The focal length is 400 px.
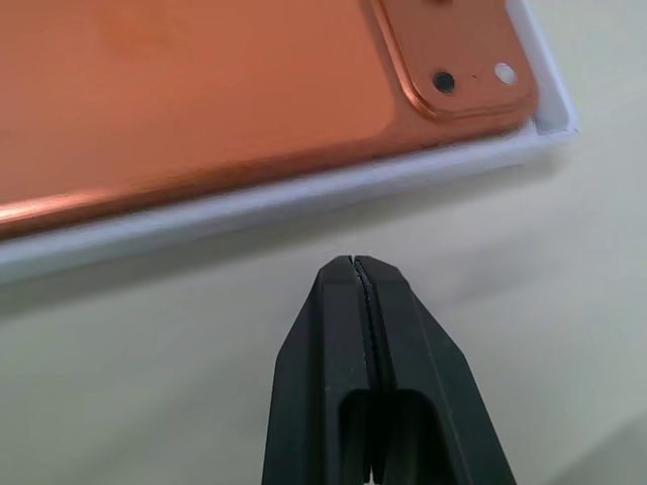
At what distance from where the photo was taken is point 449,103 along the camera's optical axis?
11.7cm

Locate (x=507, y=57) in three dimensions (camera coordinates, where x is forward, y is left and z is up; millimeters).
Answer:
(124, -60, 58)

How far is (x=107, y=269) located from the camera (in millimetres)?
97

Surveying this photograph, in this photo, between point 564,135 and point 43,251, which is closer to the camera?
point 43,251

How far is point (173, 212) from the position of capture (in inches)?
3.83

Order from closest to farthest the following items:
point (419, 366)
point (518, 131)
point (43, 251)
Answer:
point (419, 366) → point (43, 251) → point (518, 131)

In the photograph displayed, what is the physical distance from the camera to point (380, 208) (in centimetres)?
11.3

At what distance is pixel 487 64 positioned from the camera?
4.81 inches

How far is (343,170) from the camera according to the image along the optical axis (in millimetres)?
110

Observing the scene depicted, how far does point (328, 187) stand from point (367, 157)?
0.016 meters

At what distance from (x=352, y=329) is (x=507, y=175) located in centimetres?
8.7

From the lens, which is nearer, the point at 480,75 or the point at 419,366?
the point at 419,366

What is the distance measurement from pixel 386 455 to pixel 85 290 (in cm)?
7.7

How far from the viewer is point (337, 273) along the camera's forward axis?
0.082 metres

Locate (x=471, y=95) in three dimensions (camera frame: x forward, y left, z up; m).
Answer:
(0.119, -0.046, 0.044)

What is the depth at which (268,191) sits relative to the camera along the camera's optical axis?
103 millimetres

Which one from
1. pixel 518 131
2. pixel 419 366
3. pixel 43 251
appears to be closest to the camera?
pixel 419 366

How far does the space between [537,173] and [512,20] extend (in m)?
0.051

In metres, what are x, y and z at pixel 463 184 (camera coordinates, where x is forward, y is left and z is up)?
(0.121, -0.044, 0.018)

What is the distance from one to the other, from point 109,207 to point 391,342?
0.073 metres

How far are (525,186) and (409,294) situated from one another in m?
0.076

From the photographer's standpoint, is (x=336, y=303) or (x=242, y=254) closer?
(x=336, y=303)

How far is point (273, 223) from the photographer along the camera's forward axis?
0.106m
